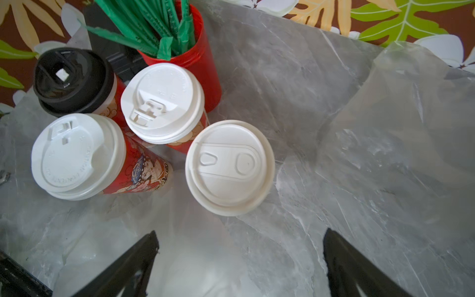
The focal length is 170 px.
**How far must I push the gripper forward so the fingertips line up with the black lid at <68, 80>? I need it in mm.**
139 mm from the fingertips.

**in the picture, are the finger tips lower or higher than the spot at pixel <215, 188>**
In the picture, the finger tips appear lower than the spot at pixel <215, 188>.

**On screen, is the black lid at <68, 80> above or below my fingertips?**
In the image, the black lid at <68, 80> is above the fingertips.

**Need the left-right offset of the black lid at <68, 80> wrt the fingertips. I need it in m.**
It comes to 0.194 m left.

